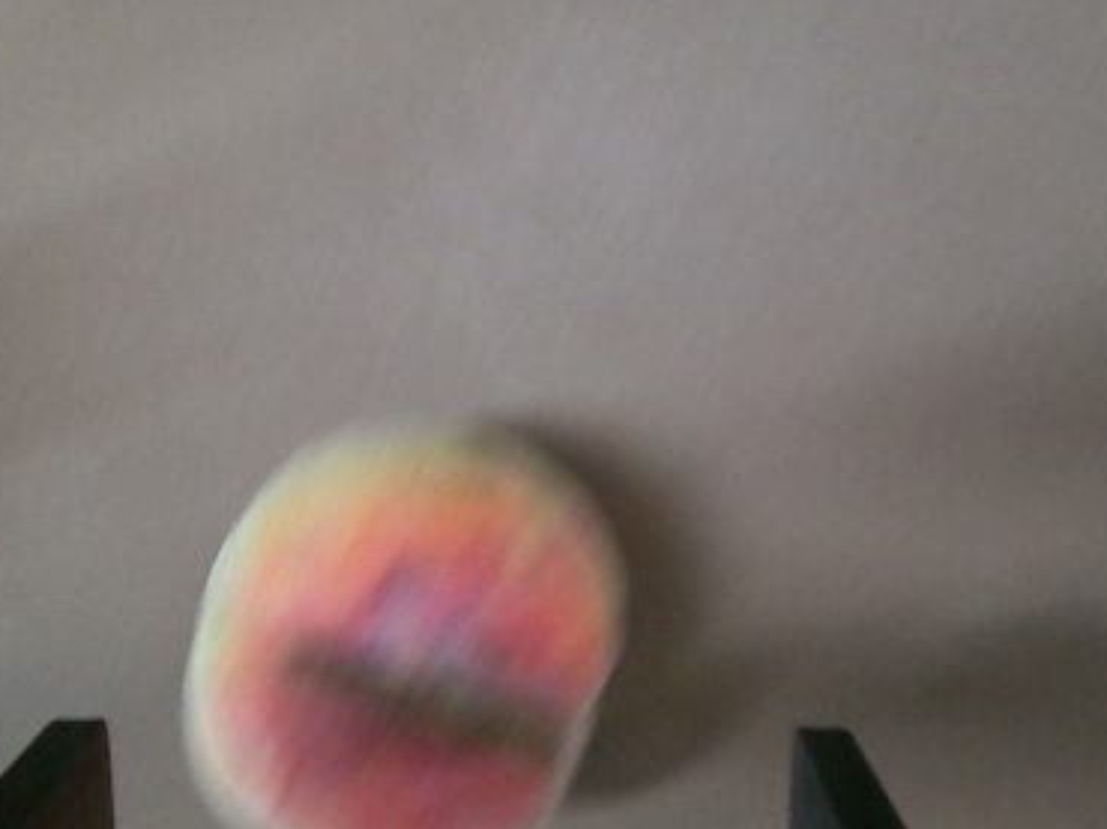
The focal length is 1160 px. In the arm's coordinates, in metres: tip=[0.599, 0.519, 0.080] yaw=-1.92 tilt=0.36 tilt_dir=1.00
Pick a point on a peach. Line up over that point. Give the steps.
Peach: at (405, 653)
Spot straight below the gripper: (589, 633)
Gap right in the image ~ -0.028 m
Gap up in the image ~ 0.001 m
Image right, in the arm's axes = (cos(yaw), sin(yaw)) = (cos(-1.92), sin(-1.92)) = (-0.342, -0.940)
Image up, in the arm's axes = (-sin(yaw), cos(yaw)) = (0.940, -0.342)
Move = gap right * image right + gap up * image up = -0.028 * (-0.342, -0.940) + 0.001 * (0.940, -0.342) = (0.011, 0.026) m
Goal = tip + move = (0.599, 0.519) + (0.011, 0.026) = (0.610, 0.545) m
Distance to move = sqrt(0.011**2 + 0.026**2) = 0.028 m
Lined up before moving (within 0.02 m)? 0.028 >= 0.02, so no
